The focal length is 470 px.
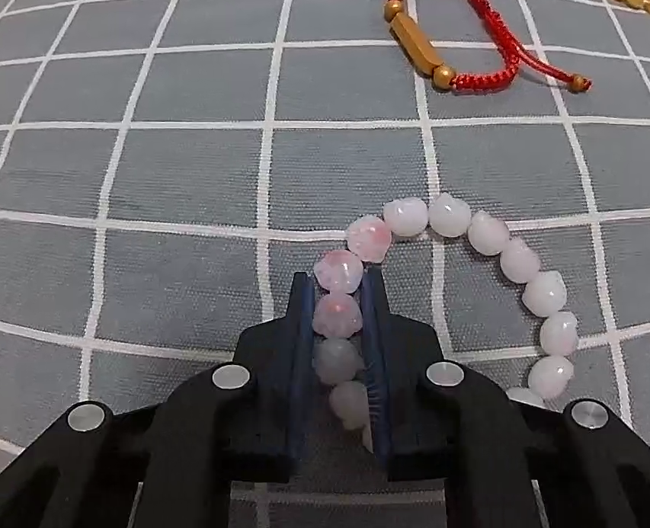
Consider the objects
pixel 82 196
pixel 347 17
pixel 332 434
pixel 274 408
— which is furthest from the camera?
pixel 347 17

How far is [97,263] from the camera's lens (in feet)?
0.419

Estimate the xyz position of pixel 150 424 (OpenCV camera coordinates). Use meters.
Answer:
(-0.031, 0.030, 0.077)

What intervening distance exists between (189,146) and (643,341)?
15.3cm

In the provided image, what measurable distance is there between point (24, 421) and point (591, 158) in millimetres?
196

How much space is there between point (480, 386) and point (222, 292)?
7.3 cm

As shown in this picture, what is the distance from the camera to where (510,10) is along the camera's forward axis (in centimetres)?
16.3

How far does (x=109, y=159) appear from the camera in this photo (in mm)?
139

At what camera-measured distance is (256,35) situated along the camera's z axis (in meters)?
0.159

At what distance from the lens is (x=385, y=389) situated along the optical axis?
0.084m

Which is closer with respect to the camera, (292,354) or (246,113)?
(292,354)

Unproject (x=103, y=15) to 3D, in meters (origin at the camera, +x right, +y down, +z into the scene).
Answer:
(-0.099, -0.104, 0.167)

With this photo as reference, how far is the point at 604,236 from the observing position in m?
0.126

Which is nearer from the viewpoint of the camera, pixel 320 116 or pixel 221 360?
pixel 221 360

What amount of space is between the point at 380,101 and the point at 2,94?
15.4 cm

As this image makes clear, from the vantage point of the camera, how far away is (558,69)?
150 mm

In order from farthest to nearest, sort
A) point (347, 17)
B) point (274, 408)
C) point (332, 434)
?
point (347, 17), point (332, 434), point (274, 408)

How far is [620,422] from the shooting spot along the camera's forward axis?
6.5 centimetres

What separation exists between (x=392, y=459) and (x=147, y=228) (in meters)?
0.096

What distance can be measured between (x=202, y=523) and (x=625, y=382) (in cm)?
11.6

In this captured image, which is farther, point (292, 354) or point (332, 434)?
point (332, 434)

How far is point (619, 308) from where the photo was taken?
11.8 cm

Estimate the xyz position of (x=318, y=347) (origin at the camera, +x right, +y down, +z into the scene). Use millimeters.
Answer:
(-2, 21, 116)
